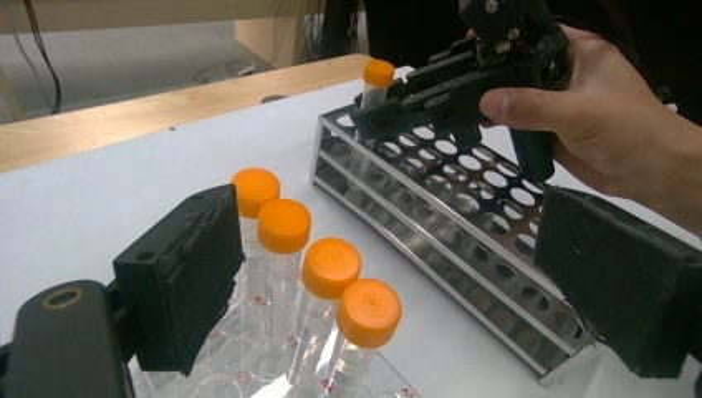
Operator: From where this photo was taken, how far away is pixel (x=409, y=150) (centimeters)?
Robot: 28
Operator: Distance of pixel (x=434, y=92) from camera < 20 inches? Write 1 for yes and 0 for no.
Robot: 1
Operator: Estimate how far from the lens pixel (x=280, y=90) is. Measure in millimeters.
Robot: 503
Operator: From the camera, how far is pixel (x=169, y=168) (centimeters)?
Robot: 32
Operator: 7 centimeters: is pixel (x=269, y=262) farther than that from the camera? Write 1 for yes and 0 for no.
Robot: 1
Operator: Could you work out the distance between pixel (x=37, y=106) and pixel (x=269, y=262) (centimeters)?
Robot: 174
